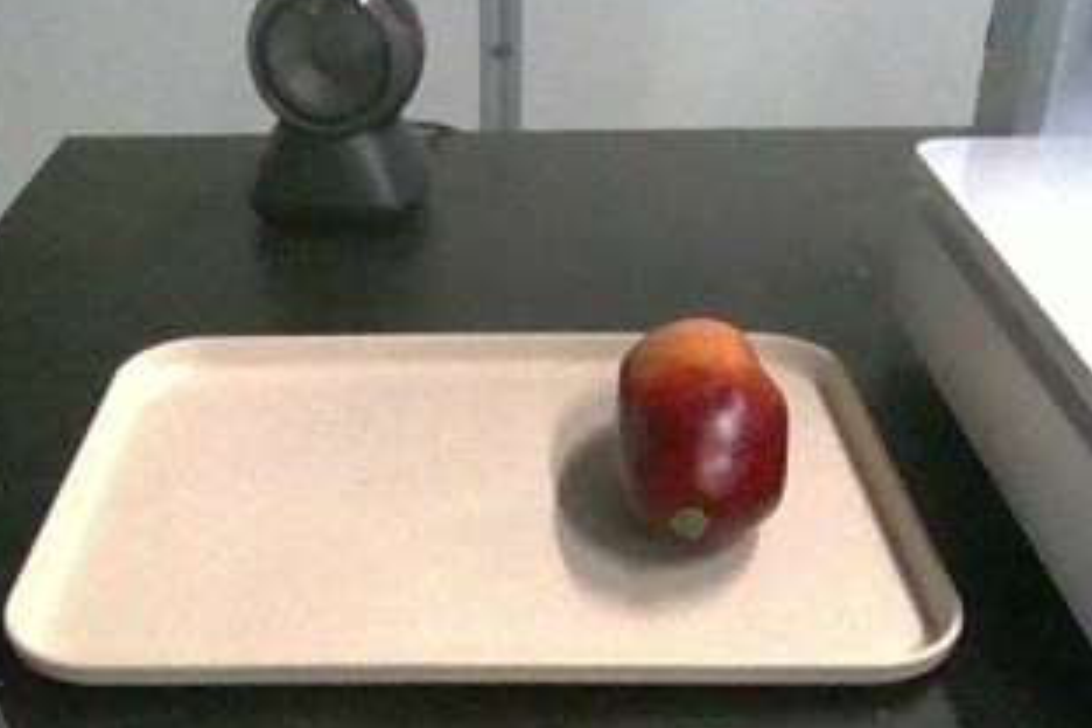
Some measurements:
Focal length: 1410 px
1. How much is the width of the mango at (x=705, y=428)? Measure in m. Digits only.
0.057
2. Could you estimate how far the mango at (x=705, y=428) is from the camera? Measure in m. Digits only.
0.461
